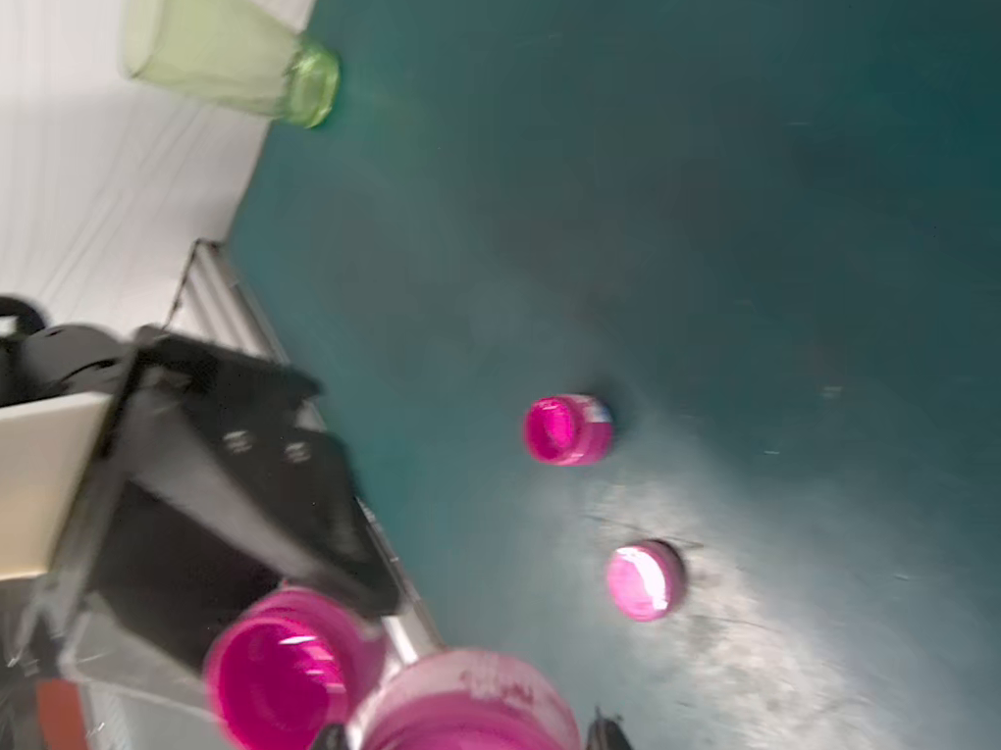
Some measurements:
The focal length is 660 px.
Q1. Give me the width of the pink lid seen at (643,569), please.
A1. 3.5 cm.

Q2. Estimate the camera's range to the pink lid seen at (643,569).
A2. 30.5 cm.

